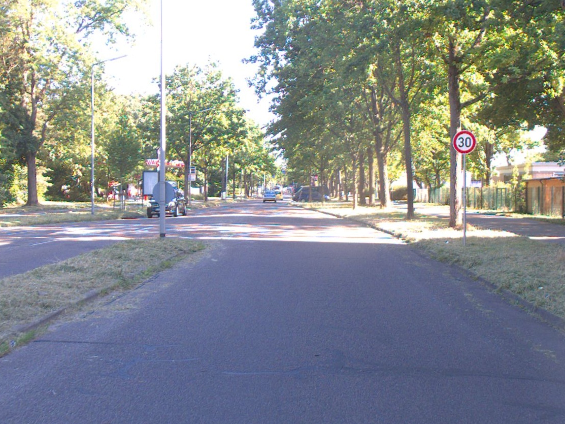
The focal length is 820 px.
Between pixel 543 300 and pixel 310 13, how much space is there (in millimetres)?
30659

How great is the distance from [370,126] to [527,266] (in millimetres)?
36781

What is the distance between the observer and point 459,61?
2673 centimetres

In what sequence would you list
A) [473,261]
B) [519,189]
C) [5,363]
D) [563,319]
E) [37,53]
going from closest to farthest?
[5,363] < [563,319] < [473,261] < [519,189] < [37,53]

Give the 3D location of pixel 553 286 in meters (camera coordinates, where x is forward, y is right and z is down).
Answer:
(11.67, 3.75, 0.98)

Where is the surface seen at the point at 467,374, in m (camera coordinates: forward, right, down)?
(7.17, 1.58, 1.33)

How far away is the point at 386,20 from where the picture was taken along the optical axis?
25034mm

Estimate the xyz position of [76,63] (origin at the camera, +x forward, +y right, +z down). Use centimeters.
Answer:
(5324, -1358, -936)

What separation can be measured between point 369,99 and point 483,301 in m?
42.7

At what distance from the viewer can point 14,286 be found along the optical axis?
11439 mm

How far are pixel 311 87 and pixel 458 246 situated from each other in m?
36.6

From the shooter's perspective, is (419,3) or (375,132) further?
(375,132)

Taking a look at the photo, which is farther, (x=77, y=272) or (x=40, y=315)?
(x=77, y=272)

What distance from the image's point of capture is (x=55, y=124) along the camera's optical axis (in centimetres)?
6038

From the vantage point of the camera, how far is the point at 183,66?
76834mm

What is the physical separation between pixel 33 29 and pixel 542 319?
160 feet

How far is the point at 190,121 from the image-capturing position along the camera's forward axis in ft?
254

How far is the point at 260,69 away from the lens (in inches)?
1964

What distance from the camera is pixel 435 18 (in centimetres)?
2461

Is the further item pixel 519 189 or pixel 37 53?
pixel 37 53

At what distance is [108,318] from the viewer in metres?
9.57

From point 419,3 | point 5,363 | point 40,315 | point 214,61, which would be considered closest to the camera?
point 5,363

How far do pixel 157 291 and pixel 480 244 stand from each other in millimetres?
10791
